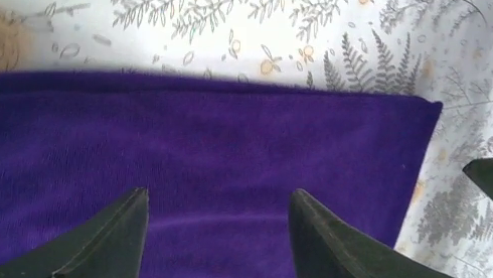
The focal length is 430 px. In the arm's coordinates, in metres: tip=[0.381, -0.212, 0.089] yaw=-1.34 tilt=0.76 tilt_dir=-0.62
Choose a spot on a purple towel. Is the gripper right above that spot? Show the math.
Purple towel: at (66, 136)
Going straight down, the gripper lands at: (125, 130)
Error right in the image ~ -0.027 m
Error up in the image ~ 0.002 m
Image right, in the arm's axes = (cos(yaw), sin(yaw)) = (cos(-1.34), sin(-1.34)) = (0.229, -0.973)
Image up, in the arm's axes = (-sin(yaw), cos(yaw)) = (0.973, 0.229)
Move = error right * image right + error up * image up = -0.027 * (0.229, -0.973) + 0.002 * (0.973, 0.229) = (-0.004, 0.027) m
Target = tip + move = (0.381, -0.212) + (-0.004, 0.027) = (0.377, -0.185) m
Length of the move = sqrt((-0.004)**2 + 0.027**2) = 0.027 m
Lined up (within 0.02 m)? 0.027 >= 0.02, so no
